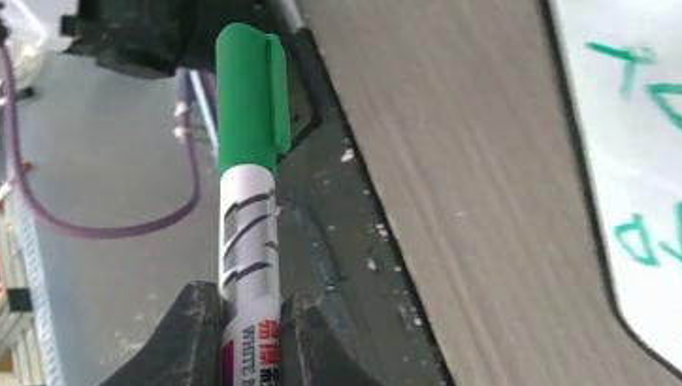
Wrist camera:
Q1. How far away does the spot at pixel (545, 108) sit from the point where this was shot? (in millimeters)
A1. 407 mm

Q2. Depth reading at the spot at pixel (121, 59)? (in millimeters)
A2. 492 mm

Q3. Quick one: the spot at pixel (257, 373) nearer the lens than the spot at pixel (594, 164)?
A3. yes

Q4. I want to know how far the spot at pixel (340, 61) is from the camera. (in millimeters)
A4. 524 mm

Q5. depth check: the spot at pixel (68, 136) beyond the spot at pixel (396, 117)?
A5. yes

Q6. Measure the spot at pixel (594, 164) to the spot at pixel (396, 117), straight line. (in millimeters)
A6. 225 mm

